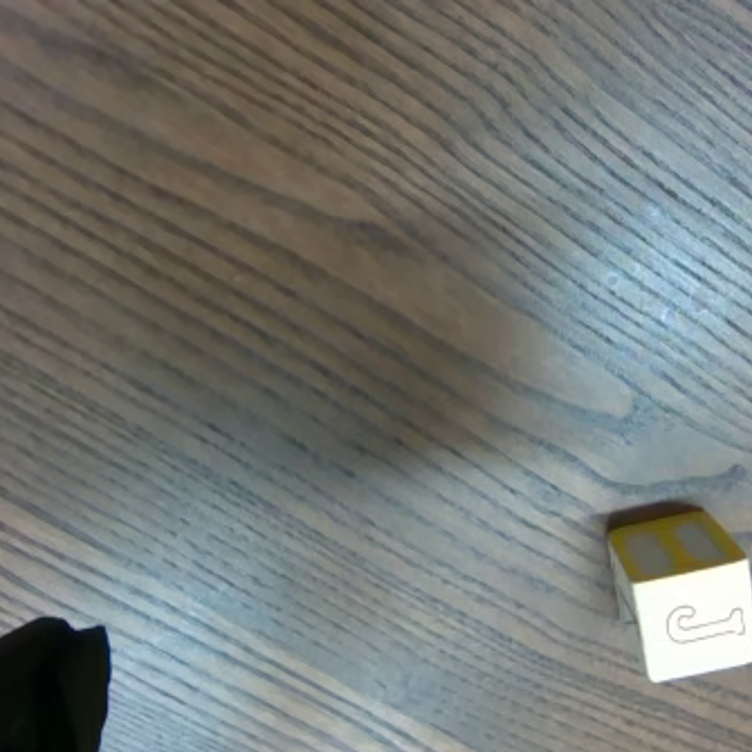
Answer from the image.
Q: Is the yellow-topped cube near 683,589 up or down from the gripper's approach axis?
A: down
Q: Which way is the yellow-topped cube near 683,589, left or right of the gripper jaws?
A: right
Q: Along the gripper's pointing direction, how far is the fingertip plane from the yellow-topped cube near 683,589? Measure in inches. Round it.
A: ~3 inches
